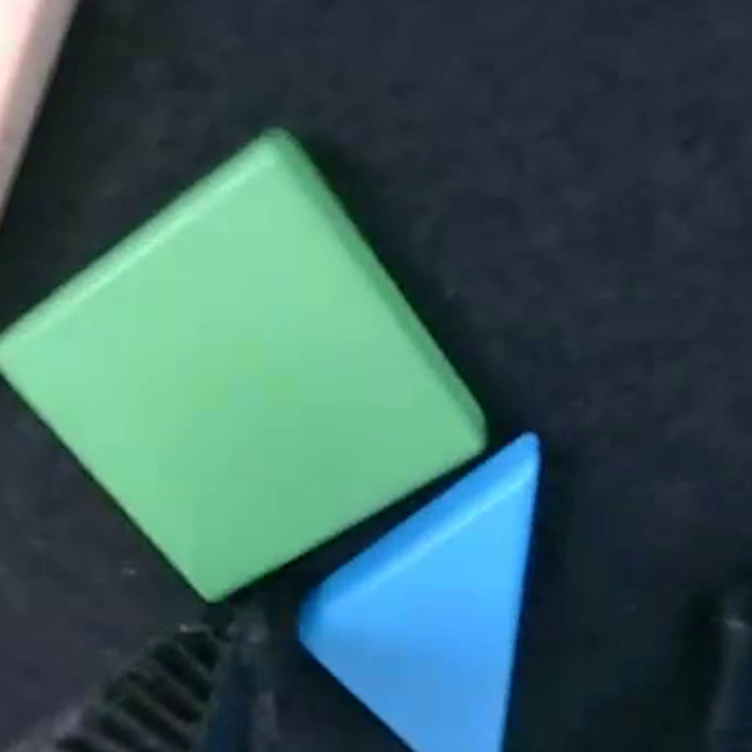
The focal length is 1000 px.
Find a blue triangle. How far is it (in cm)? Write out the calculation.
Location: (435, 617)
Edges: (311, 595), (520, 625)
Size in the image = sqrt((520 - 311)^2 + (625 - 595)^2) = 211 px
Physical size ≈ 2.6 cm
Distance = focal length * physical size / size in the image = 1000 * 2.6 / 211 = 12.3 cm
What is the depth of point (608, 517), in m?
0.121
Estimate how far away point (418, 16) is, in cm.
9.8
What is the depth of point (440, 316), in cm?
11.1
